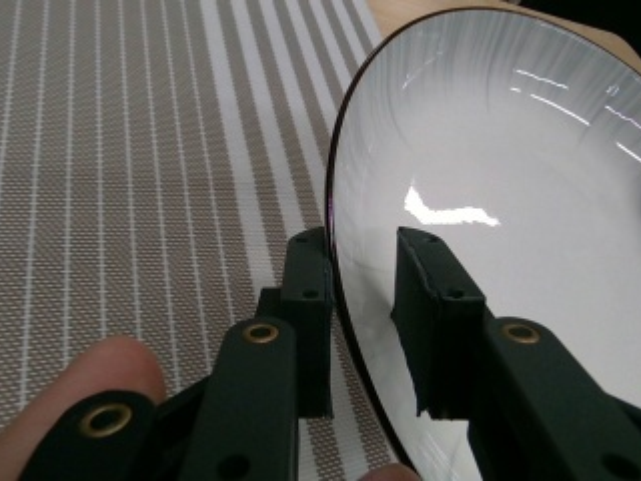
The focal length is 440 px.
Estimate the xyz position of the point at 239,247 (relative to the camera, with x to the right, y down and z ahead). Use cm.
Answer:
(-3.9, 0.3, 21.2)

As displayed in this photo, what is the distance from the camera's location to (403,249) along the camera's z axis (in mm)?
95

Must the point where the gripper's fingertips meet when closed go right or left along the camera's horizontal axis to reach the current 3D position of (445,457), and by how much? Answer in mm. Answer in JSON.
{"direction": "right", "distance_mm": 17}

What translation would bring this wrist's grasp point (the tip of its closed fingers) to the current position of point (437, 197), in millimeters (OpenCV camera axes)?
(33, -24, 49)

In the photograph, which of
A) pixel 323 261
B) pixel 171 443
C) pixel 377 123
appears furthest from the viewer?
pixel 377 123

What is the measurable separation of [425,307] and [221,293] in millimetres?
134

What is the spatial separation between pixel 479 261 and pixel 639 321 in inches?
2.73

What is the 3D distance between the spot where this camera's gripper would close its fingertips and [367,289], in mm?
6

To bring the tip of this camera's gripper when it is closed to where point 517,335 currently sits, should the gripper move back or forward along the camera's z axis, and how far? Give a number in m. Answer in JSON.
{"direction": "back", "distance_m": 0.043}

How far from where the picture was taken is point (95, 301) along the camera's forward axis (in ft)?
0.571

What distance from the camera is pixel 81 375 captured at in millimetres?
66

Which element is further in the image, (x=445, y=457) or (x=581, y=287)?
(x=581, y=287)

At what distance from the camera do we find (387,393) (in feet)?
0.308

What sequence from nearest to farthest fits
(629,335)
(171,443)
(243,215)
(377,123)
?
1. (171,443)
2. (377,123)
3. (629,335)
4. (243,215)

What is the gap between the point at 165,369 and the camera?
17.2 centimetres

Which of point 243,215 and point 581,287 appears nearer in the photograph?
point 581,287

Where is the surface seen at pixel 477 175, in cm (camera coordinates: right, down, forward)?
(6.3, -2.6, 17.2)

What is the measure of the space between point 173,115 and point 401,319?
0.193 m

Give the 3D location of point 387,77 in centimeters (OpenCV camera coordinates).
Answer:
(2.2, -5.4, 14.2)

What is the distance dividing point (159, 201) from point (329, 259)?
14.2 cm

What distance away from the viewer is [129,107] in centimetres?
22.9

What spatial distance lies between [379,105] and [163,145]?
5.14 inches

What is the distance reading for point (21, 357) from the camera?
155 millimetres

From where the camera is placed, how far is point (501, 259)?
0.164 m

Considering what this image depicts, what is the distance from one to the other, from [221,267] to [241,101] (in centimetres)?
11.4

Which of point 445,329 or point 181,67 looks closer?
point 445,329

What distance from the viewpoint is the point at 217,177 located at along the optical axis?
22.7 cm
